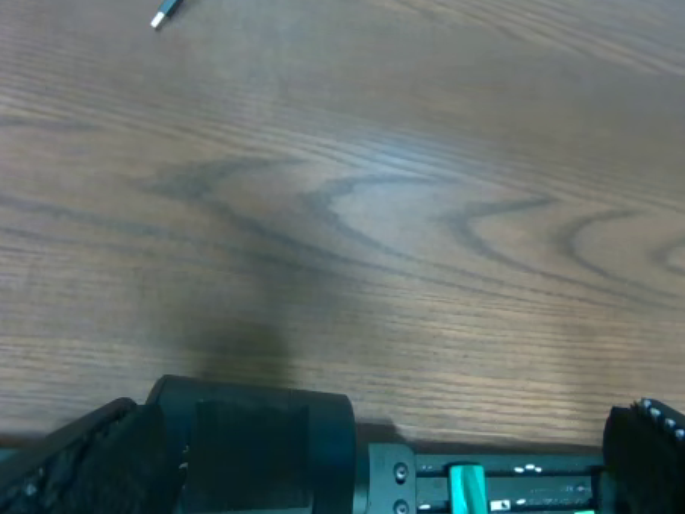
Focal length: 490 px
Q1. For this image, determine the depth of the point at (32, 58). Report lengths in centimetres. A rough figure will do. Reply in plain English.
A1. The point at (32, 58) has a depth from the camera of 37 centimetres.

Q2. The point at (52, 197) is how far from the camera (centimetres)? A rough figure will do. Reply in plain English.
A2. In camera coordinates, the point at (52, 197) has a depth of 34 centimetres.

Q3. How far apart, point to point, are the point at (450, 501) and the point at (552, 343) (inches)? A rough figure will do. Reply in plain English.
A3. In the real scene, the point at (450, 501) and the point at (552, 343) are separated by 6 inches, point to point.

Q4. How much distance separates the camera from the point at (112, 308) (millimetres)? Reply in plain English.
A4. From the lens, the point at (112, 308) is about 317 millimetres away.

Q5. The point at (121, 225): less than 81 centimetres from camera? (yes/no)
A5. Yes.

